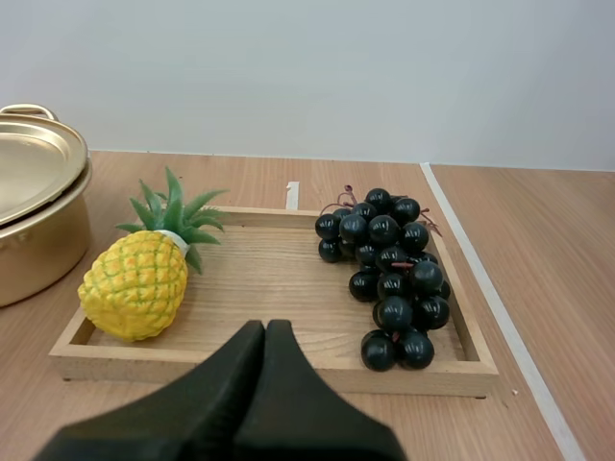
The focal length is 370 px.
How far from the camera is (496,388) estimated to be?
23.2cm

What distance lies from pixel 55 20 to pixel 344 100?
31.0cm

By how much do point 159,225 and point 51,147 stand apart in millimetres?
134

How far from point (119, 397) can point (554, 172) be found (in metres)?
0.53

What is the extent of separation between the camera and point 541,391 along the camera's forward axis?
0.23 m

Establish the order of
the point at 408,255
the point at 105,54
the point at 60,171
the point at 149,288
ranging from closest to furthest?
1. the point at 149,288
2. the point at 408,255
3. the point at 60,171
4. the point at 105,54

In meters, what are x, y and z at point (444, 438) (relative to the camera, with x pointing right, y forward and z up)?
(0.075, 0.206, -0.114)

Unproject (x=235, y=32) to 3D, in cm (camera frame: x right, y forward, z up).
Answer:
(-7.7, 38.4, 21.0)

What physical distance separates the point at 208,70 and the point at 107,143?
16.4 centimetres

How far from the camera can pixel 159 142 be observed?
46.0 centimetres

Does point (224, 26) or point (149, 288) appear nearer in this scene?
point (149, 288)

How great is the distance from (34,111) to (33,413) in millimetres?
262

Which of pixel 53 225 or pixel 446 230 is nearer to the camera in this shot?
pixel 53 225

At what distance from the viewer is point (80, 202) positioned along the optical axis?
0.29 metres

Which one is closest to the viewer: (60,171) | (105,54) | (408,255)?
(408,255)

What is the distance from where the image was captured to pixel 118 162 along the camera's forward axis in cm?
44.3

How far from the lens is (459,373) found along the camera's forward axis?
213mm

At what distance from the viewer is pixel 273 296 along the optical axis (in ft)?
0.90

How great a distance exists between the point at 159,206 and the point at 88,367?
116mm

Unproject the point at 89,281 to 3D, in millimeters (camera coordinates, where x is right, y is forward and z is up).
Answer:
(-124, 208, -27)

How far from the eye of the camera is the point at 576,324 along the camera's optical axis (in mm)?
275

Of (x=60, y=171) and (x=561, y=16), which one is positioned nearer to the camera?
(x=60, y=171)

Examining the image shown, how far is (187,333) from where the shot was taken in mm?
245
